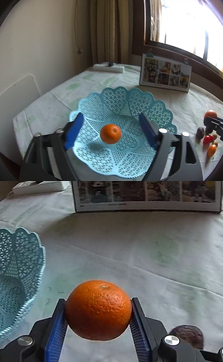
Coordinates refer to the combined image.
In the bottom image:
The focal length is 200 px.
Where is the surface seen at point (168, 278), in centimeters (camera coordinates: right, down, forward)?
(7.3, 1.0, 24.2)

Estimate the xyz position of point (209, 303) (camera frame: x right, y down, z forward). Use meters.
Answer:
(0.115, 0.039, 0.208)

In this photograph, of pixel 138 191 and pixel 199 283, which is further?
pixel 138 191

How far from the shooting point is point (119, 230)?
12.71 inches

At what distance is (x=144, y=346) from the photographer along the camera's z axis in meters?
0.081

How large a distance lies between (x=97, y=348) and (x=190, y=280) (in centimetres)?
13.9

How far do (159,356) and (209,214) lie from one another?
0.326m

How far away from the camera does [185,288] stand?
0.228 metres

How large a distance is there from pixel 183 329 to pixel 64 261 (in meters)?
0.196

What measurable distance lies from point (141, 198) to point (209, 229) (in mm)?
137

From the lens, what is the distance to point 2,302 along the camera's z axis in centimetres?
24.5

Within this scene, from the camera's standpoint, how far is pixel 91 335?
10.3 cm

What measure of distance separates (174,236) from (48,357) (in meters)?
0.270

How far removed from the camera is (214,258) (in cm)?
24.9

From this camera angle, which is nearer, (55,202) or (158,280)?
(158,280)

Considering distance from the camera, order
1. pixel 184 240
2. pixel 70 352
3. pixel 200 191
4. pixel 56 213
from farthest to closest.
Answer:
pixel 56 213, pixel 200 191, pixel 184 240, pixel 70 352

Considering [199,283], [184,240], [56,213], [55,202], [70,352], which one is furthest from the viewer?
[55,202]

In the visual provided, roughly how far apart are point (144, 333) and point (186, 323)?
5.24 inches

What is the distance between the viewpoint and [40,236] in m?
0.345

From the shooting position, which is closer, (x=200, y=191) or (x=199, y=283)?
(x=199, y=283)

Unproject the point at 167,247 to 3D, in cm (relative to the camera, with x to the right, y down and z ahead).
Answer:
(8.3, -3.4, 27.9)

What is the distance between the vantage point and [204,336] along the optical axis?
0.183m

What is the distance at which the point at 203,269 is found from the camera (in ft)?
0.795
